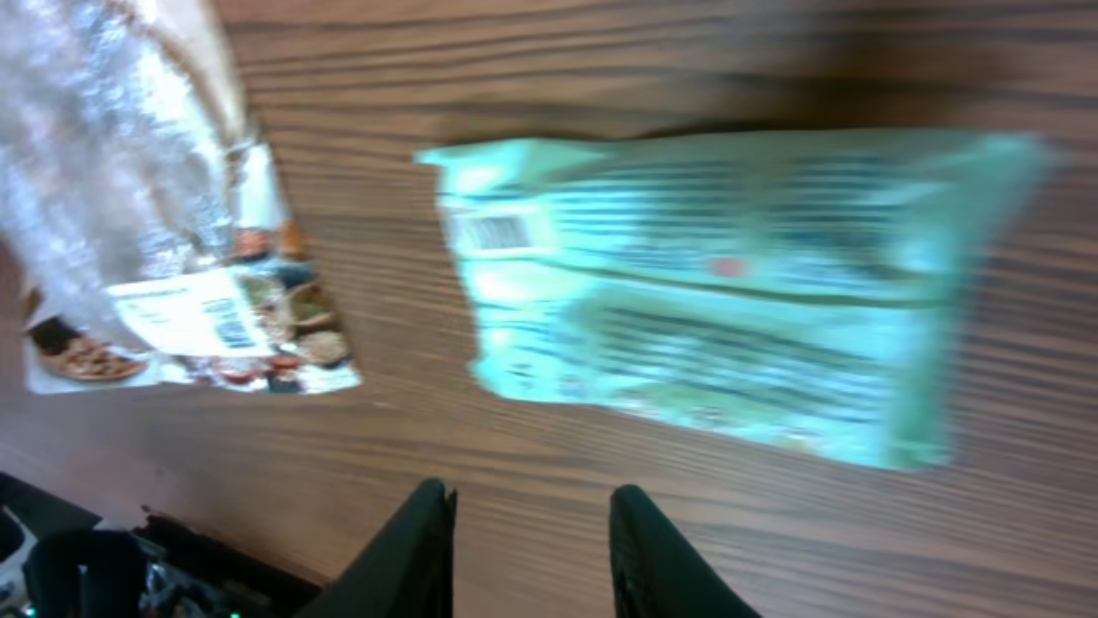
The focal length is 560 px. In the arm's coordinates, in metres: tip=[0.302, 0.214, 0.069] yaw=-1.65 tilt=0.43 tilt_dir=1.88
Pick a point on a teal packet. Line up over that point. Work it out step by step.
Teal packet: at (714, 277)
Where the gripper would land: (632, 335)
Gap right in the picture ≈ 0.016 m
Gap up in the picture ≈ 0.020 m
Picture right, in the arm's axes = (cos(yaw), sin(yaw)) = (cos(-1.65), sin(-1.65)) = (-0.079, -0.997)
Picture up, in the arm's axes = (-sin(yaw), cos(yaw)) = (0.997, -0.079)
Move = gap right × picture right + gap up × picture up = 0.016 × (-0.079, -0.997) + 0.020 × (0.997, -0.079) = (0.019, -0.018) m
Target = tip + move = (0.302, 0.214) + (0.019, -0.018) = (0.321, 0.196) m
Distance to move = √(0.019² + (-0.018)²) = 0.026 m
Lined up before moving (within 0.02 m)? 0.026 ≥ 0.02, so no
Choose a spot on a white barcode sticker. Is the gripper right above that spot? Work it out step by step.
White barcode sticker: at (189, 311)
Where the gripper would land: (632, 335)
Gap right in the picture ≈ -0.168 m
Gap up in the picture ≈ -0.035 m, after correcting for the viewing angle (in raw pixels, the point is above the landing spot)
Picture right, in the arm's axes = (cos(yaw), sin(yaw)) = (cos(-1.65), sin(-1.65)) = (-0.079, -0.997)
Picture up, in the arm's axes = (-sin(yaw), cos(yaw)) = (0.997, -0.079)
Move = gap right × picture right + gap up × picture up = -0.168 × (-0.079, -0.997) + (-0.035) × (0.997, -0.079) = (-0.022, 0.170) m
Target = tip + move = (0.302, 0.214) + (-0.022, 0.170) = (0.280, 0.384) m
Distance to move = √((-0.022)² + 0.170²) = 0.171 m
Lined up (within 0.02 m)? 0.171 ≥ 0.02, so no
